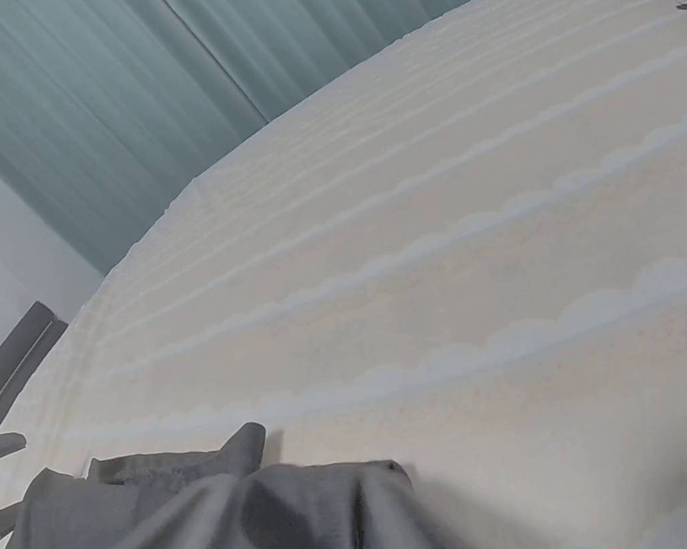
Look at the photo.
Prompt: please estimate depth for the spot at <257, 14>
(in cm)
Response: approximately 116.8 cm

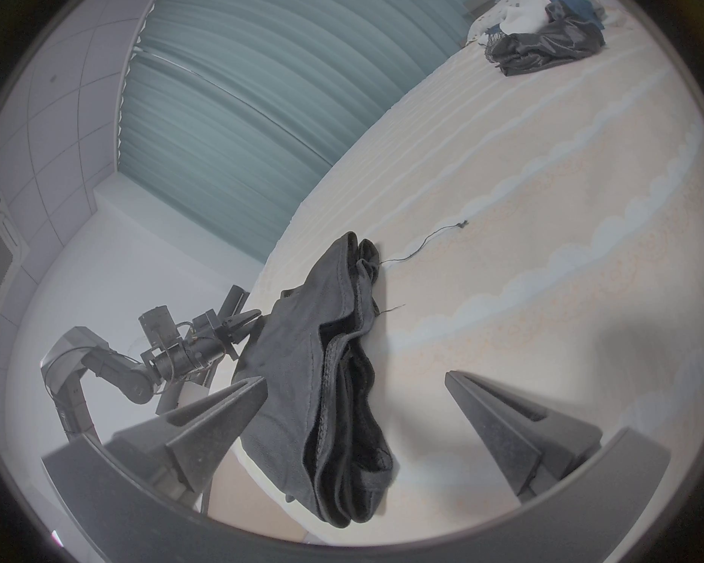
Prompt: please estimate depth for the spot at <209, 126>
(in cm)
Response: approximately 116.7 cm

